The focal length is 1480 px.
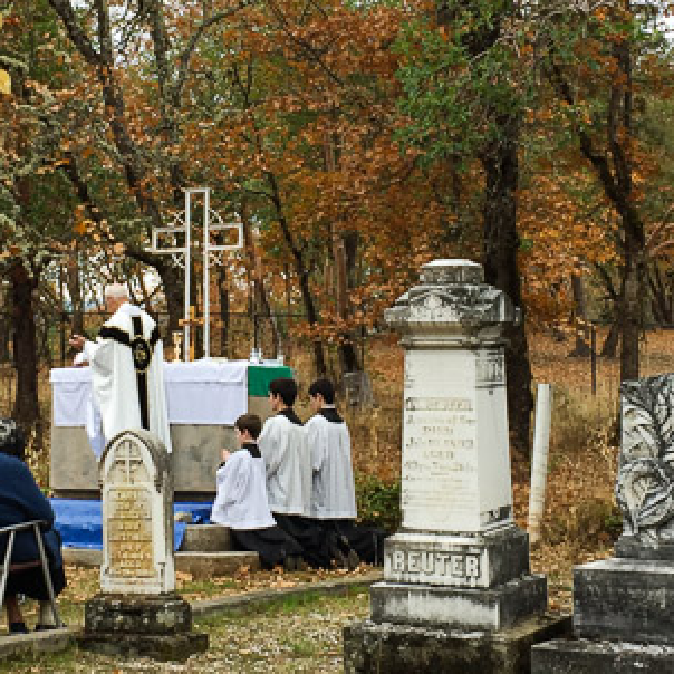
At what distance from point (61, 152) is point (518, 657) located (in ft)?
51.0

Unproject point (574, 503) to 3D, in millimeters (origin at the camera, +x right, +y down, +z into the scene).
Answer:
(2350, 1641, 14879)

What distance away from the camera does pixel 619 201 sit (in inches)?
892

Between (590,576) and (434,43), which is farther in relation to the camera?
(434,43)

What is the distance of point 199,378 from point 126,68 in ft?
40.3

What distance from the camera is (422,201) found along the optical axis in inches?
908

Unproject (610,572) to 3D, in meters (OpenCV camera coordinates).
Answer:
(1.48, 1.28, 8.18)

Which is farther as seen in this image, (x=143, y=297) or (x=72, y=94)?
(x=143, y=297)

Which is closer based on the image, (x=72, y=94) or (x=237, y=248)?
(x=237, y=248)

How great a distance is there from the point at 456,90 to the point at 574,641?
7.09m

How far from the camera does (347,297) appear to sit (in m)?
25.8

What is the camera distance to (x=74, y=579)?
42.4ft

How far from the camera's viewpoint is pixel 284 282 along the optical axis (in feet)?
119

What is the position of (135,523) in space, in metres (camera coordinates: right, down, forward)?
(-1.26, 1.16, 9.29)

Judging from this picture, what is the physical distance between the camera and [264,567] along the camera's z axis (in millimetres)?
13358

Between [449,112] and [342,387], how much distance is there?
12241mm

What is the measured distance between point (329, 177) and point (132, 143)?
117 inches

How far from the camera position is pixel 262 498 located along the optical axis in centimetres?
1323

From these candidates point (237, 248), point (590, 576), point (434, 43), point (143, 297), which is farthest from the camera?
point (143, 297)

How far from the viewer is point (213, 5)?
2640 centimetres

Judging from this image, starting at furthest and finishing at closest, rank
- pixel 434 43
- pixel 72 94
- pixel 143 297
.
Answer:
pixel 143 297 > pixel 72 94 > pixel 434 43

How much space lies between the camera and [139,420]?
11668 millimetres

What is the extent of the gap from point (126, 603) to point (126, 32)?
17.6 metres
